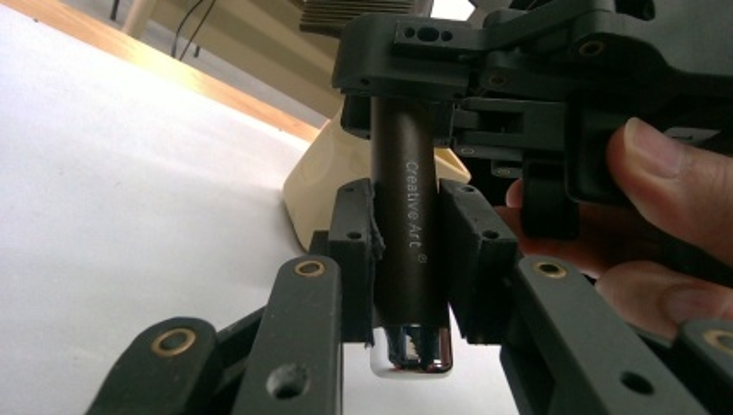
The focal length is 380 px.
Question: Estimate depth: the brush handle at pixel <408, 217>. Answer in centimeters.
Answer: The brush handle at pixel <408, 217> sits about 9.2cm away.

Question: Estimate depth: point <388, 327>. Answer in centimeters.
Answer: Point <388, 327> sits about 8.5cm away.

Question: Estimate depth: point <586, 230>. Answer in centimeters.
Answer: Point <586, 230> sits about 14.1cm away.

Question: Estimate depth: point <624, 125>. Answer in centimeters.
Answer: Point <624, 125> sits about 9.8cm away.

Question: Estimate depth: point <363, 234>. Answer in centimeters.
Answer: Point <363, 234> sits about 7.8cm away.

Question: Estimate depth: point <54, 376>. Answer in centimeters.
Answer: Point <54, 376> sits about 12.6cm away.

